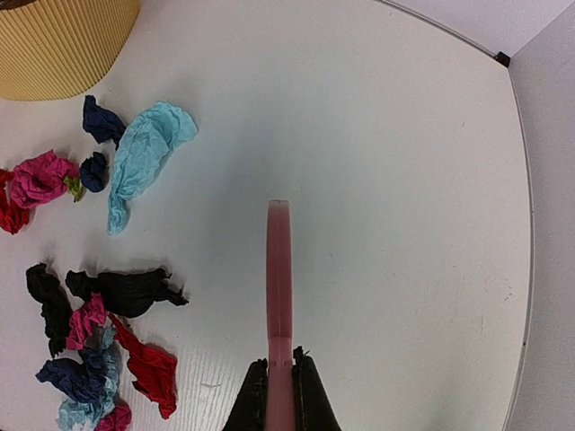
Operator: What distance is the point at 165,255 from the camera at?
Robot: The point at 165,255 has a depth from the camera of 262 millimetres.
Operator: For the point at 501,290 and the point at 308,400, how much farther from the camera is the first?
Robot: Seen from the camera, the point at 501,290 lies further off than the point at 308,400 by about 244 millimetres.
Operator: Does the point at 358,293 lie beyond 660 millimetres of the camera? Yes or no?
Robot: No.
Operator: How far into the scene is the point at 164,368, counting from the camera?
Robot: In this image, the depth of the point at 164,368 is roughly 231 millimetres.
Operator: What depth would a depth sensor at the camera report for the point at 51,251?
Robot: The point at 51,251 sits 242 millimetres from the camera.
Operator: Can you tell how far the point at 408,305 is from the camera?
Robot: The range from the camera to the point at 408,305 is 287 millimetres.
